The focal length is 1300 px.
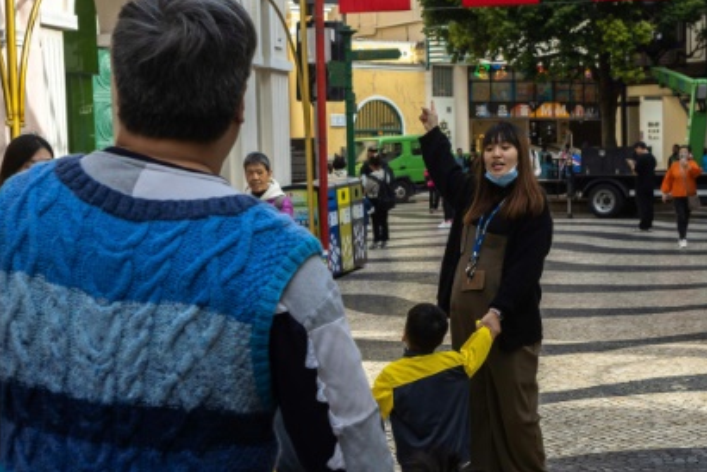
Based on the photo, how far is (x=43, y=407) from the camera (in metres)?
1.83

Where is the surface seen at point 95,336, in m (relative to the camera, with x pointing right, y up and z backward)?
(-0.35, -0.14, -1.79)

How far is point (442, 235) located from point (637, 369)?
47.6 feet

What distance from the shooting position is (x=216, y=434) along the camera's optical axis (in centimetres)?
177

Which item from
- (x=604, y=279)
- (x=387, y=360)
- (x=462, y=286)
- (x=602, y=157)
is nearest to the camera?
(x=462, y=286)

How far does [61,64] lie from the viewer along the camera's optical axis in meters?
13.3

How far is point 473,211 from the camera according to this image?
5.37 meters

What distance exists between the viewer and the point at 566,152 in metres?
31.4

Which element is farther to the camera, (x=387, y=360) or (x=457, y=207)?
(x=387, y=360)

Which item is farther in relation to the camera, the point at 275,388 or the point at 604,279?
the point at 604,279

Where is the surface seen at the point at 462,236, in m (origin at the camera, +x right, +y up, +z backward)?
(0.46, 0.00, -5.45)

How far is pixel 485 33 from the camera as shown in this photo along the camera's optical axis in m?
36.0

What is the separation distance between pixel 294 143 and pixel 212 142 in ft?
113

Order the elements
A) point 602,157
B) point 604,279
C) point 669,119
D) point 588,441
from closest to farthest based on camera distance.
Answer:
1. point 588,441
2. point 604,279
3. point 602,157
4. point 669,119

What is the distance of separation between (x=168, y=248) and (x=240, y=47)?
1.07 feet

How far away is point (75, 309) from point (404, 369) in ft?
9.74

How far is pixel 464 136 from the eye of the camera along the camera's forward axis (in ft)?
165

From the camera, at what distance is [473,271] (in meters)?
5.34

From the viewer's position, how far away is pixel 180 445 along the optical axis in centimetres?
176

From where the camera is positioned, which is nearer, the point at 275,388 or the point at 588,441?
the point at 275,388

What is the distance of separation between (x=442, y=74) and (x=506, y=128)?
148 ft

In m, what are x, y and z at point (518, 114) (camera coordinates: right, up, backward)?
(6.46, 4.76, -50.68)

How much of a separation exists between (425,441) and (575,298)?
9.27 m
